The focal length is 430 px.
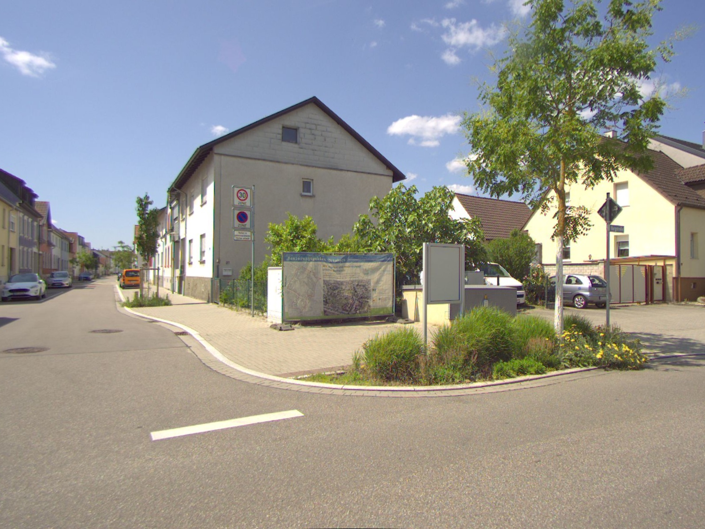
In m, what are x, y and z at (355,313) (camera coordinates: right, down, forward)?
(0.08, 1.35, 12.50)

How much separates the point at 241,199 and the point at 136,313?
5937 millimetres

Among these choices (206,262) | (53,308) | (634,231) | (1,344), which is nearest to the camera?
(1,344)

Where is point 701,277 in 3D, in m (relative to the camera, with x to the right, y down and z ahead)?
(20.01, 0.69, 24.72)

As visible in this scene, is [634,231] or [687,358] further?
[634,231]

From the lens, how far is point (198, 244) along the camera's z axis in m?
24.0

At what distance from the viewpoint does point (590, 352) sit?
25.4ft

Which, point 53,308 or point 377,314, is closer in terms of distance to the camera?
point 377,314

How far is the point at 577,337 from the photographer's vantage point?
8039 mm

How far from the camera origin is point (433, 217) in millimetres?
14404

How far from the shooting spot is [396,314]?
1366 centimetres

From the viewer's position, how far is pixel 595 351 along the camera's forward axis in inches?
292

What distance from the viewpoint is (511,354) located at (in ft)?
26.3

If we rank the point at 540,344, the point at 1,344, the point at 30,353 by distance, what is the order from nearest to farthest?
the point at 540,344 → the point at 30,353 → the point at 1,344

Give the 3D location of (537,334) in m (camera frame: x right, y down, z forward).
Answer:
(3.30, 1.21, 7.70)

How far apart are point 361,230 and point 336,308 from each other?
3.09m

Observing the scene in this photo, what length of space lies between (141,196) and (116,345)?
13.5 m

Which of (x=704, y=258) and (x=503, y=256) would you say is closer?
(x=503, y=256)

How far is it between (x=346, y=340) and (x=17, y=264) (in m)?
43.8

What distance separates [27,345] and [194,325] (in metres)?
3.91

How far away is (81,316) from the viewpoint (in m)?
14.5

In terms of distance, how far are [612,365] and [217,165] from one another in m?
18.6

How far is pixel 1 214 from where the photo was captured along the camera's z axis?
35.0 metres
